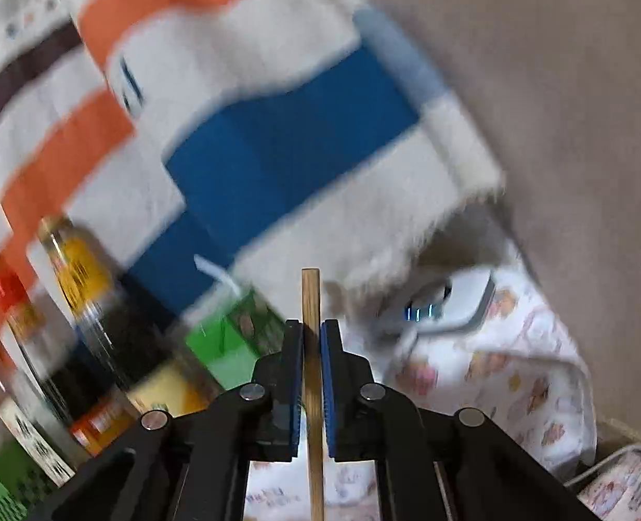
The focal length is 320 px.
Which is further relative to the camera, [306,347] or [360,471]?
[360,471]

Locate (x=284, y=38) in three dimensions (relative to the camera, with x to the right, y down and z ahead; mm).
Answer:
(-21, -131, 155)

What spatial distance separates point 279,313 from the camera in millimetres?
155

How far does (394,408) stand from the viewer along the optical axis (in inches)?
2.96

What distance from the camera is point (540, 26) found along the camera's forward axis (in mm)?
76

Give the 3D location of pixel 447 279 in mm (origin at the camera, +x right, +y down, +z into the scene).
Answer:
(100, 16, 237)

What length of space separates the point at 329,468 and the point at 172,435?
0.167m

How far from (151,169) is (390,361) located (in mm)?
233

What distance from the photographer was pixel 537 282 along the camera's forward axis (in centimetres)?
19.2

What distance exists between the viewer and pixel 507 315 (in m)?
0.190

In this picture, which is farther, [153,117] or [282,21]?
[282,21]

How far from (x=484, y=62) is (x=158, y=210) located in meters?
0.239

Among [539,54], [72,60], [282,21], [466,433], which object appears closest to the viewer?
[466,433]

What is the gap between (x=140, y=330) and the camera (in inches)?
7.81

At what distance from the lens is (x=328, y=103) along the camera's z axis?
0.162 meters

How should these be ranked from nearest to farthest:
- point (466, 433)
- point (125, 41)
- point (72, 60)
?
point (466, 433) → point (125, 41) → point (72, 60)

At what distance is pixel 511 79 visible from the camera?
10.8cm

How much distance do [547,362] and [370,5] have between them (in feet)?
0.942

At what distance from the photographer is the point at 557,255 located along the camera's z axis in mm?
154

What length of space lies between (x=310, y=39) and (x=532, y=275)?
218 millimetres

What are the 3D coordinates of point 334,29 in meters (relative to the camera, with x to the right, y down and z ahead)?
(0.010, -0.139, 0.155)

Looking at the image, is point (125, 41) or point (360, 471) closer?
point (125, 41)

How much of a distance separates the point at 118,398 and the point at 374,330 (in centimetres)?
24.8
